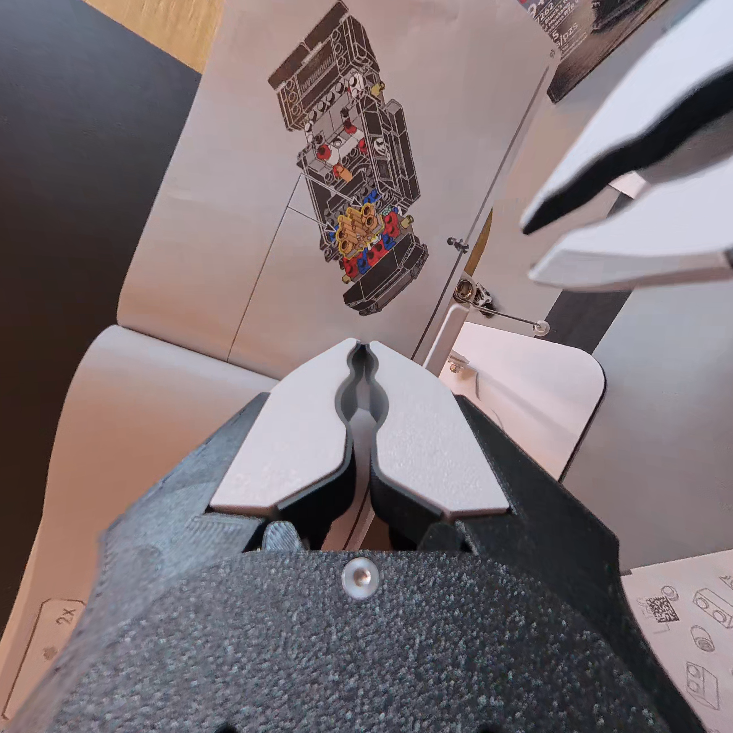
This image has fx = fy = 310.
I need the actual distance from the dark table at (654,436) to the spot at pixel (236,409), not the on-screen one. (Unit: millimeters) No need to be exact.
252 millimetres
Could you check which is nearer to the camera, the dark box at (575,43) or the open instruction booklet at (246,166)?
the open instruction booklet
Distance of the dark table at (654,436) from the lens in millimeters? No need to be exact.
200 millimetres
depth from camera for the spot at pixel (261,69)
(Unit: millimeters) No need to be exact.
108 millimetres
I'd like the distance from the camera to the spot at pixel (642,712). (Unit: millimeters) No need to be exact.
38 millimetres
